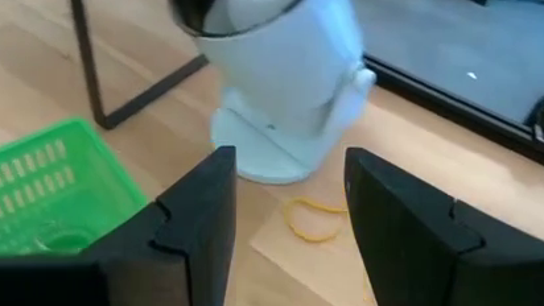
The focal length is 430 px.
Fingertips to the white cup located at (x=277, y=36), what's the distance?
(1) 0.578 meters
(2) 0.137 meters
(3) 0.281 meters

2

